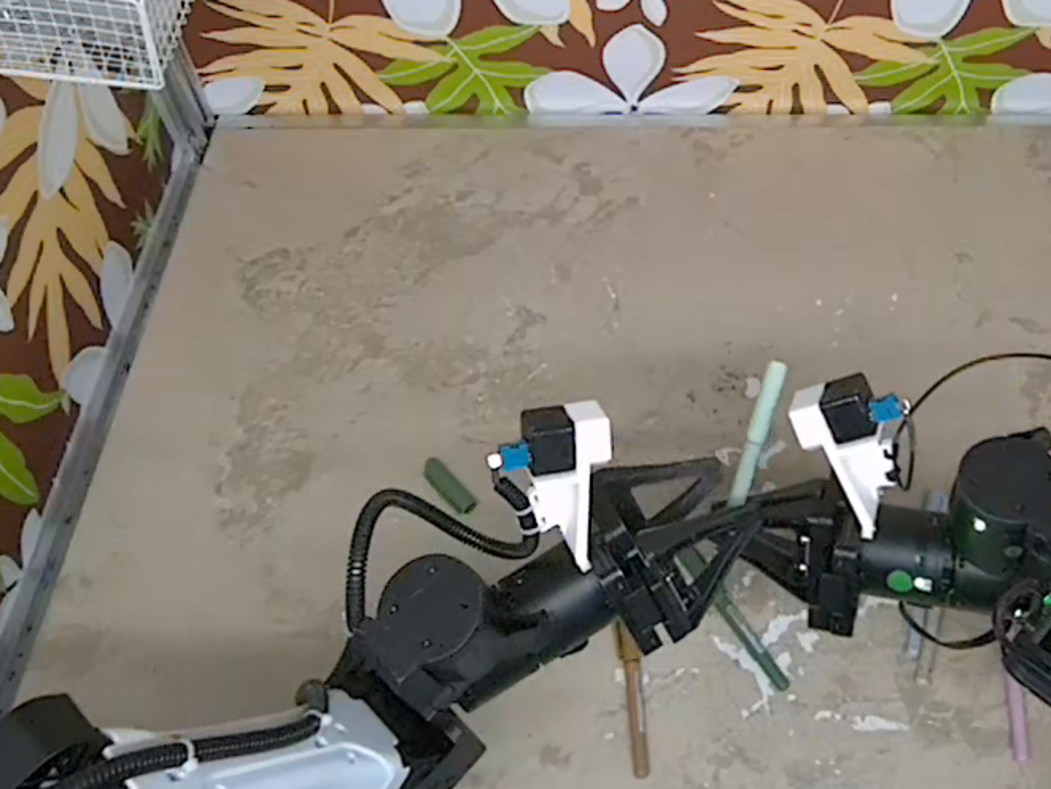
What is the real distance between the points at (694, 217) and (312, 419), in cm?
40.2
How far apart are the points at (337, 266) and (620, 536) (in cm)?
54.6
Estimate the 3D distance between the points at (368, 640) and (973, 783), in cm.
46.4
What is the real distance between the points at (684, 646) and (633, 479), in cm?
22.3
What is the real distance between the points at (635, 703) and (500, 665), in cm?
22.1
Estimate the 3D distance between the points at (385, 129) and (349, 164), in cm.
5.9
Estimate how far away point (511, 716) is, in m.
0.850
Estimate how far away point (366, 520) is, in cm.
62.3
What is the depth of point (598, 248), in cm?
113.8
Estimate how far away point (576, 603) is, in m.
0.673
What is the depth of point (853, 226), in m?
1.144
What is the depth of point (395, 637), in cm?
60.0
